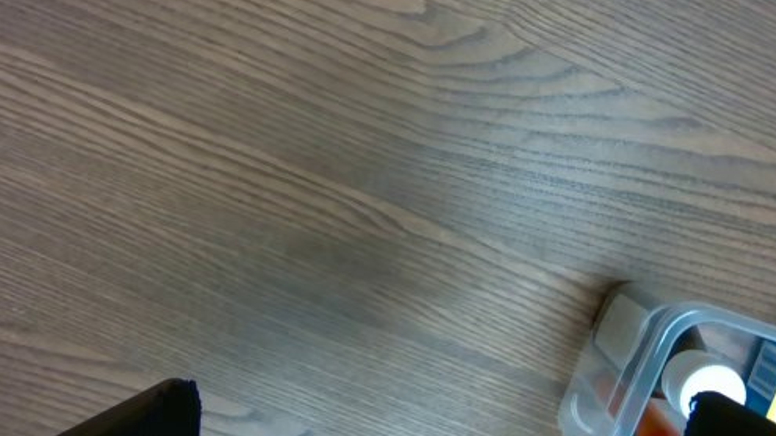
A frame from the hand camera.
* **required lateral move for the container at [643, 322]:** right
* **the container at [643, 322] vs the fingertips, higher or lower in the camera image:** higher
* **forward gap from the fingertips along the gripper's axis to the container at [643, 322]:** 14.3 cm
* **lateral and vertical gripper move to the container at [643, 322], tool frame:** right: 10.4 cm, down: 8.6 cm
